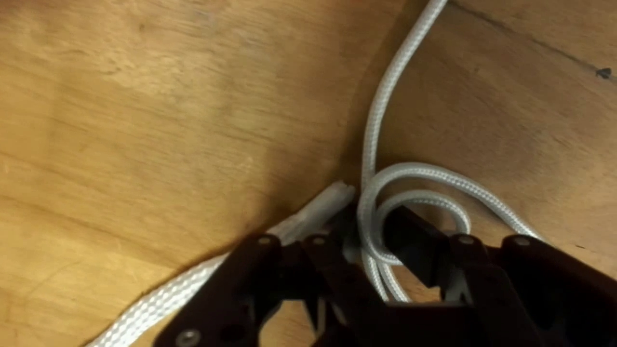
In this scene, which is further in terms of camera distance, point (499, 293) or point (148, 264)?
point (148, 264)

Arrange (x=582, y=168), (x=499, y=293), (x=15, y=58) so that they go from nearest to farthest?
(x=499, y=293) → (x=15, y=58) → (x=582, y=168)

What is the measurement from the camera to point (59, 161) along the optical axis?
15.1 centimetres

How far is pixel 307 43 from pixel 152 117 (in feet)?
0.23

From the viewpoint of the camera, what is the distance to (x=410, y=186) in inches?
6.39

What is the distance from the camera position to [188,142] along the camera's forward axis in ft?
0.50

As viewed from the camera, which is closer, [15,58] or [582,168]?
[15,58]

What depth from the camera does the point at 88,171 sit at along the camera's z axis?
0.503 feet

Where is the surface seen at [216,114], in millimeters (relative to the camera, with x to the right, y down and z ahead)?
(-39, -26, 149)

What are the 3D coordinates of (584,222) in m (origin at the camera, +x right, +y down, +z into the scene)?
(0.136, 0.023, 0.175)

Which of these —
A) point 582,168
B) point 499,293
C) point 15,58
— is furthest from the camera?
point 582,168

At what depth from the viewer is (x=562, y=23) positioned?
14.5cm

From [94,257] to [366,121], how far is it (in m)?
0.14

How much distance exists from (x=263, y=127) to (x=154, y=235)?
0.239 feet

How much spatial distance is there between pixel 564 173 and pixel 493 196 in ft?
0.11

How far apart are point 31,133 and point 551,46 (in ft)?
0.72

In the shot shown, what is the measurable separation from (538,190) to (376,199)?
78mm

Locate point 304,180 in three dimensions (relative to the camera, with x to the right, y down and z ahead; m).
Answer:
(-0.002, 0.002, 0.160)

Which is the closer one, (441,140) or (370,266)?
(370,266)

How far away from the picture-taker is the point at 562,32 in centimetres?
14.6

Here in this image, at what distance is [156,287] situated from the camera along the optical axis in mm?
173

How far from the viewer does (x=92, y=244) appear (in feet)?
0.54

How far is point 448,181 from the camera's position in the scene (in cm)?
16.1
